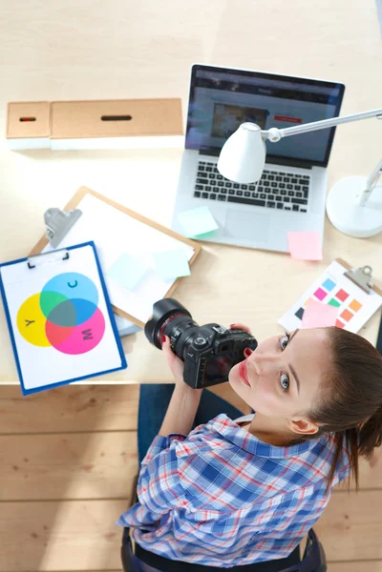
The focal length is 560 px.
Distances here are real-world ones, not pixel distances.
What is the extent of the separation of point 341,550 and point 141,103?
139 centimetres

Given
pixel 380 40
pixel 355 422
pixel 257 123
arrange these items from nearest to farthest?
pixel 355 422, pixel 257 123, pixel 380 40

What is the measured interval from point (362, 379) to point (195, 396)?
0.44 metres

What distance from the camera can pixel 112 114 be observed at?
137 cm

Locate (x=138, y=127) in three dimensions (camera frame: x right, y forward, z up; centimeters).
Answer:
(-13, 136, 38)

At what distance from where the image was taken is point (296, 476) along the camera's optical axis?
948 millimetres

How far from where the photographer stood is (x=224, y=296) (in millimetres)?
1237

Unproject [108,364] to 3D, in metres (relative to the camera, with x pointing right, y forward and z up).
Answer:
(-0.17, 1.15, -0.16)

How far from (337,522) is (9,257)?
123 centimetres

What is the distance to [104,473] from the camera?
172cm

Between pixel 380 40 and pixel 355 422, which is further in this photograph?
pixel 380 40

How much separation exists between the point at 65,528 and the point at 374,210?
4.08ft

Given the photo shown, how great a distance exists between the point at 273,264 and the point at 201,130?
35 cm

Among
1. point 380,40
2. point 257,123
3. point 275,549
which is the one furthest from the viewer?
point 380,40

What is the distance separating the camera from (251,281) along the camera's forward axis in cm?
126

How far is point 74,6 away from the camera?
1.52 meters

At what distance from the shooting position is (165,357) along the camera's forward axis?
1.16 m

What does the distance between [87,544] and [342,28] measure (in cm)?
163

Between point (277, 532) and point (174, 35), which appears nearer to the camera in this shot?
point (277, 532)

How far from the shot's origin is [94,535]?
65.0 inches

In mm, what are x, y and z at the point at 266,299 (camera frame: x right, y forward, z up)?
(167, 1239, -30)

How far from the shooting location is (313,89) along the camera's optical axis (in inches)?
47.1

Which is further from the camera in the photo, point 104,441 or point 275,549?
point 104,441
